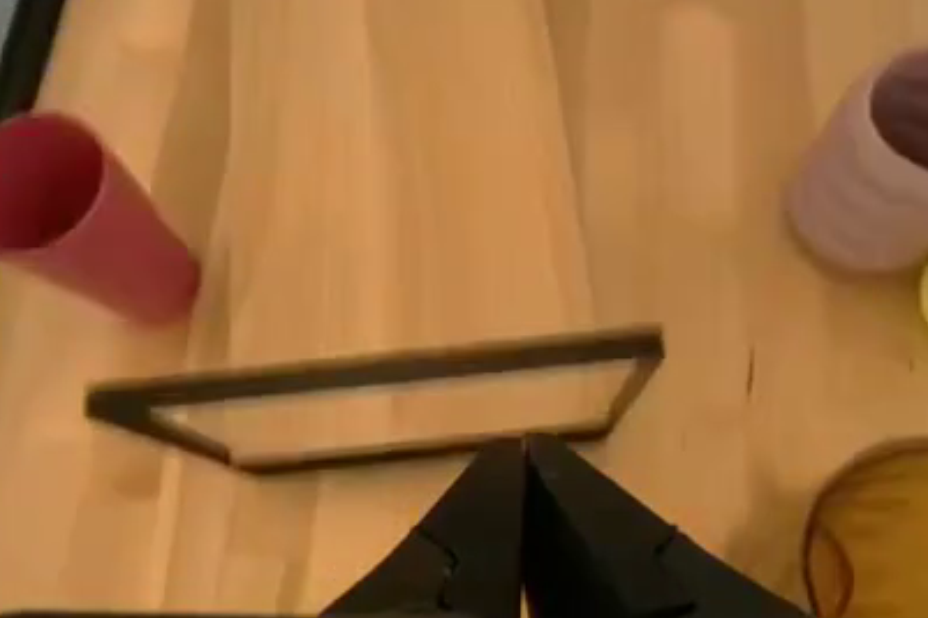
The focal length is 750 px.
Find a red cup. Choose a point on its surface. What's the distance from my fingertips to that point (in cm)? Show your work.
Where the fingertips would meet: pixel (522, 470), depth ≈ 11.0 cm
Red cup: pixel (54, 207), depth ≈ 40.0 cm
Forward = object depth − fingertip depth = 40.0 − 11.0 = 29.0 cm
Right of the fingertips ≈ -22.4 cm
Down from the fingertips ≈ -9.0 cm
Distance = √(forward² + right² + down²) = √(29.0² + (-22.4)² + (-9.0)²) = 37.7 cm
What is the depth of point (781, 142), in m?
0.468
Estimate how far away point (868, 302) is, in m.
0.431
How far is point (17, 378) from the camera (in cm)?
45.9
